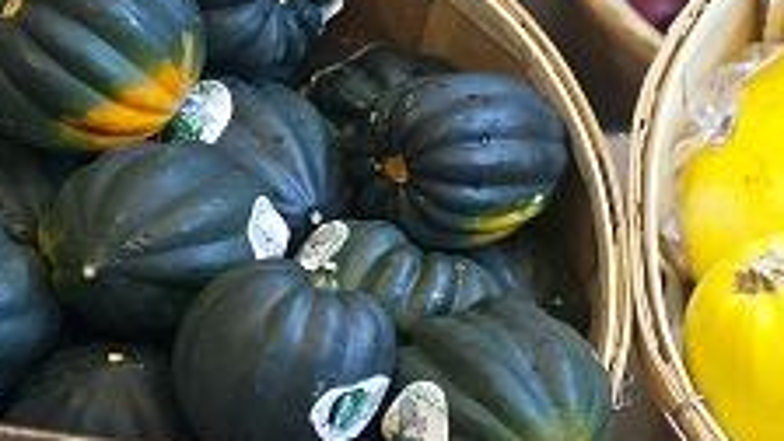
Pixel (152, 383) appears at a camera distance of 1.2 m.
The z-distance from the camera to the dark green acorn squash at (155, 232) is 1.2 m.
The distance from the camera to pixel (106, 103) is 1.3 m.
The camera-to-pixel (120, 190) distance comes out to 1.2 m.
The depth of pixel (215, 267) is 1.3 m.
